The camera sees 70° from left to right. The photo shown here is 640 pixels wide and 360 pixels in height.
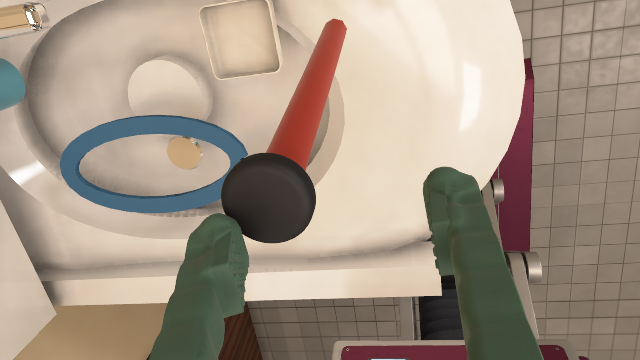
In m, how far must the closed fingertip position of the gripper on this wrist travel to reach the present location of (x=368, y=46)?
0.41

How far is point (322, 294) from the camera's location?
662 millimetres

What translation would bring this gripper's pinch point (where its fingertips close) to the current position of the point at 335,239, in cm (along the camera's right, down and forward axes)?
(1.7, 6.9, 48.3)

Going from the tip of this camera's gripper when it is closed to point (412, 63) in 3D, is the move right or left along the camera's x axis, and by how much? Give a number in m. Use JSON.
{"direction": "right", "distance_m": 0.103}

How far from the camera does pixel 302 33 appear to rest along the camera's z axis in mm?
561

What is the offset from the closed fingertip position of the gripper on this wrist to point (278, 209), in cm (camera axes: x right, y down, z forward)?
(-2.0, -0.5, -0.3)

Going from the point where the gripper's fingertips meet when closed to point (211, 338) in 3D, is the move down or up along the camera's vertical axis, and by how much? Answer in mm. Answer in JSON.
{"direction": "down", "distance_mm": 24}

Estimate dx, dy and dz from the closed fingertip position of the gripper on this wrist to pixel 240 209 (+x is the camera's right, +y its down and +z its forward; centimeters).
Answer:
(-3.5, -0.5, 0.0)

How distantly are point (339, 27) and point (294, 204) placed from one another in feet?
0.77

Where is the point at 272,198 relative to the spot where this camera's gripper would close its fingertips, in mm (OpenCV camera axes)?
(-22, -9, -4)

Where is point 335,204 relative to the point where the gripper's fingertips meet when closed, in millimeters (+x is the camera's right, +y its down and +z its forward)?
(17, 18, 469)

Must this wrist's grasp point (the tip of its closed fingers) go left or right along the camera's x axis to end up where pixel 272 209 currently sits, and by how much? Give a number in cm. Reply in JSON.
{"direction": "left", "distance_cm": 2.3}

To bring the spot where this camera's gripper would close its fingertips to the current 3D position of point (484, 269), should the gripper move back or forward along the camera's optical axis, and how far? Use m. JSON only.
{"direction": "back", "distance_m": 0.066}

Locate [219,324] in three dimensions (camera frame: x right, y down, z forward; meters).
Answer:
(-0.027, 0.039, 0.125)

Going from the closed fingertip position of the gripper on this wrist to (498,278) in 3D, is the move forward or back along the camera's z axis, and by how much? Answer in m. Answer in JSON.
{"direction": "back", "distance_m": 0.072}

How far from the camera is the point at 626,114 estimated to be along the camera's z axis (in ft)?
4.52

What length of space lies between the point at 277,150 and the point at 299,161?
1.0 cm

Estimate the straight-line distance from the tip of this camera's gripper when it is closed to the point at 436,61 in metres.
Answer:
0.41

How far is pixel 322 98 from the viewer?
25.4cm
